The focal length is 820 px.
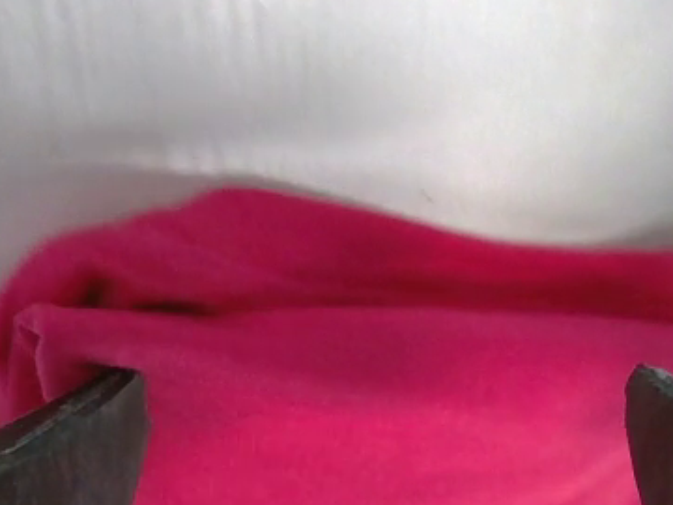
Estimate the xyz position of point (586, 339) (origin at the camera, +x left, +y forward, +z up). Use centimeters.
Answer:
(-7.0, 22.5, -2.4)

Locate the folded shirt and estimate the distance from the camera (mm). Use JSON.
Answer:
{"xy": [380, 466], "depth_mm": 210}

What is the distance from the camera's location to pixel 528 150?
0.667ft

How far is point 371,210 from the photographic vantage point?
189 millimetres

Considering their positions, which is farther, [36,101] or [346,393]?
[346,393]

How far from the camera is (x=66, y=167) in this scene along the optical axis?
0.506ft

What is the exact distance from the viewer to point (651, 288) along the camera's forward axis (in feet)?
0.79

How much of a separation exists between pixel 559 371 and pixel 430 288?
1.92 inches

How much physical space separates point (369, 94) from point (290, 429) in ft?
0.26

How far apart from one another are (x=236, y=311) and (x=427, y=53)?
0.228 ft

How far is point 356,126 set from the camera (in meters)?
0.18

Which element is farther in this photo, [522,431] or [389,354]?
[522,431]

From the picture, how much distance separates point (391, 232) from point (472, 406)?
0.05m

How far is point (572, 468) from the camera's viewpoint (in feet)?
0.81

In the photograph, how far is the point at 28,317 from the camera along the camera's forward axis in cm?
15.2

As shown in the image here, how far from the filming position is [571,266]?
22.5 cm

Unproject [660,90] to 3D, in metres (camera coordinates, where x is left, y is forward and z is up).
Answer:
(-0.088, 0.216, 0.044)

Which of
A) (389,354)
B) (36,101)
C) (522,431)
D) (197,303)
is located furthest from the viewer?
(522,431)
